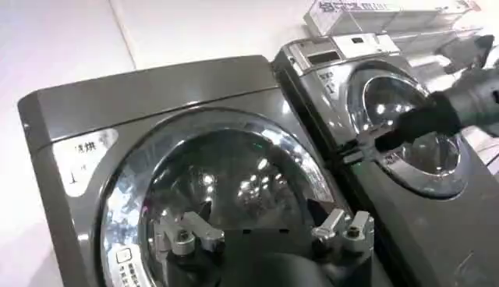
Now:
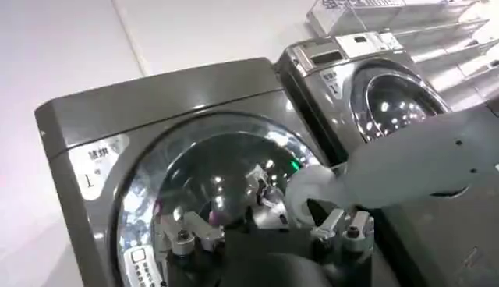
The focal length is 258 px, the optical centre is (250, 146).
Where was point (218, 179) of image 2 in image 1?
[210, 178]
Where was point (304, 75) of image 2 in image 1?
[300, 74]
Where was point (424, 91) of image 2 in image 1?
[420, 94]
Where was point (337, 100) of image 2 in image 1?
[333, 101]
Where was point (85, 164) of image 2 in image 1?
[70, 159]
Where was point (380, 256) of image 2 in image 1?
[375, 260]
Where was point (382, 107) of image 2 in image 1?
[378, 109]
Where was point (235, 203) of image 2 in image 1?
[227, 202]
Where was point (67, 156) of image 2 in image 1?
[51, 150]
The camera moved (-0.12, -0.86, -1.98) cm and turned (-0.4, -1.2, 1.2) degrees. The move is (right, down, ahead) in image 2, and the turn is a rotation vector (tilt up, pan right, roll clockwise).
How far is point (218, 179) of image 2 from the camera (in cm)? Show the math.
Same point in image 1: (210, 178)
Lens distortion: small
With the camera's turn undone = (210, 178) rotated by (0.4, 1.2, -1.2) degrees = (216, 177)
Parallax in x = 216 − 218 = -2 px, too small to triangulate
Estimated depth ≈ 63.9 cm
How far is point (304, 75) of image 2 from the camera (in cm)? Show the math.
Same point in image 1: (300, 74)
Lens distortion: small
With the camera's turn undone = (300, 74) rotated by (0.4, 1.2, -1.2) degrees = (304, 71)
Parallax in y = 71 − 75 = -4 px, too small to triangulate
Estimated depth ≈ 83.9 cm
